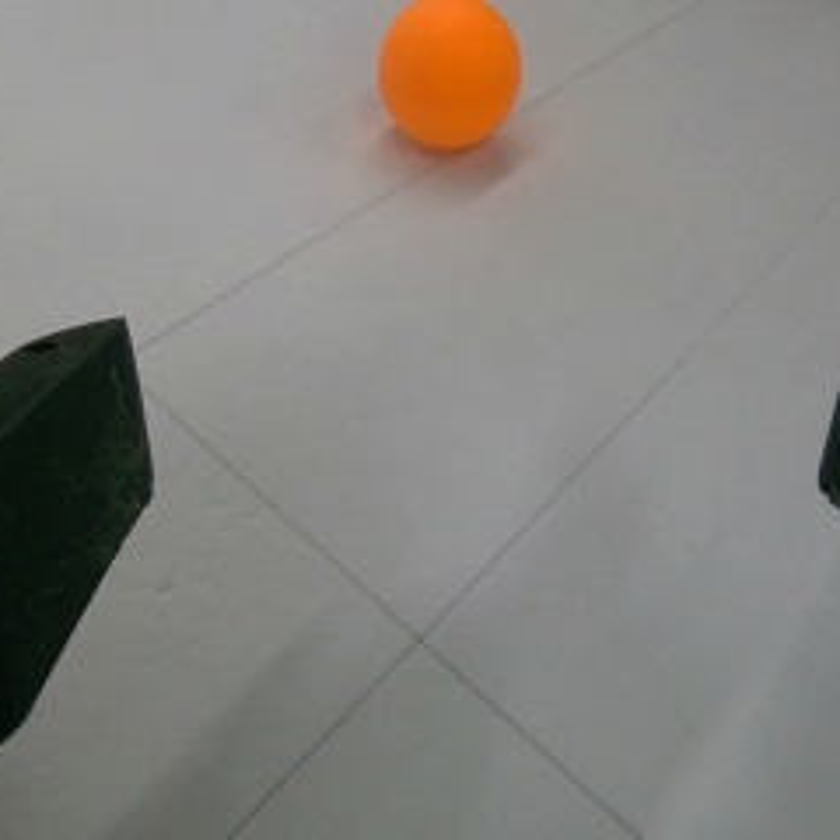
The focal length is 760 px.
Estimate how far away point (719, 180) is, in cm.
22.3
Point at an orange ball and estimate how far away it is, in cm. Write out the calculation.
Pixel: (449, 50)
Edges: (379, 75), (519, 75)
Apparent size = 519 - 379 = 140 px
Physical size: about 3.8 cm
Distance from the camera = focal length * physical size / apparent size = 760 * 3.8 / 140 = 20.6 cm
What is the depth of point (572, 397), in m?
0.170
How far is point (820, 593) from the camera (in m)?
0.144
